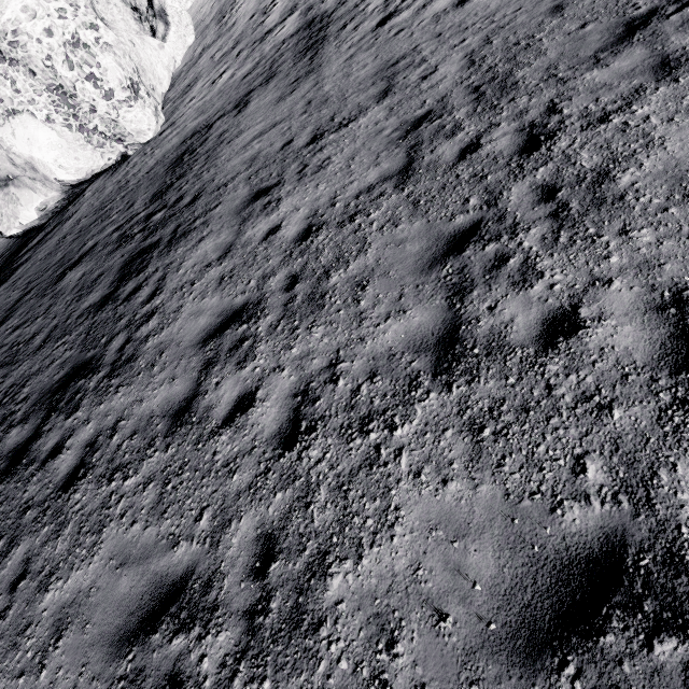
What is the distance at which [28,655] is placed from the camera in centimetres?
412

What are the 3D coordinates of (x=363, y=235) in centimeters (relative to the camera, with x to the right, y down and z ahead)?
(33, -191, 603)

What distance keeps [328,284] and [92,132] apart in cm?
1880

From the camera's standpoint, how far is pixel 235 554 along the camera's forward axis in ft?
12.3

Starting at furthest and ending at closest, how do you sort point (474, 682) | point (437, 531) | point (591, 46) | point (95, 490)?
1. point (591, 46)
2. point (95, 490)
3. point (437, 531)
4. point (474, 682)

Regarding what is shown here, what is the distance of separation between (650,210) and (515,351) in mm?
2409

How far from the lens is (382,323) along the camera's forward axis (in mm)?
4727

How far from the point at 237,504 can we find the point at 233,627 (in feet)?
3.75

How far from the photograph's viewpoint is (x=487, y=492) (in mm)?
3119

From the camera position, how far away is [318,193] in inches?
297

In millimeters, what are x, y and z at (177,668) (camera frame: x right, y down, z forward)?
(-1633, 3156, 3361)

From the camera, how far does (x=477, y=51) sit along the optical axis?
8242 mm

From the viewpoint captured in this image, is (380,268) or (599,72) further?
(599,72)

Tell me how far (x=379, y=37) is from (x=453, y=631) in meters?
15.5

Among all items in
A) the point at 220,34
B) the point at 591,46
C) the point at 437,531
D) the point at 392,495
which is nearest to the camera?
the point at 437,531

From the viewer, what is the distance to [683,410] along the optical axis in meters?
2.88

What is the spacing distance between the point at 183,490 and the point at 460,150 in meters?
7.13

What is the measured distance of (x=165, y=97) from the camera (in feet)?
73.0

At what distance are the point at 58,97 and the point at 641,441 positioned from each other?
22.8 m

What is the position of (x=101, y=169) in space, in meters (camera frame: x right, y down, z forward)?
(-12.79, -9.22, 18.16)

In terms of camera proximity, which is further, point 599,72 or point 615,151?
point 599,72

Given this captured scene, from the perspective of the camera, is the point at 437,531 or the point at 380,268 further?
the point at 380,268

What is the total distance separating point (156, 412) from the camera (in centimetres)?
565
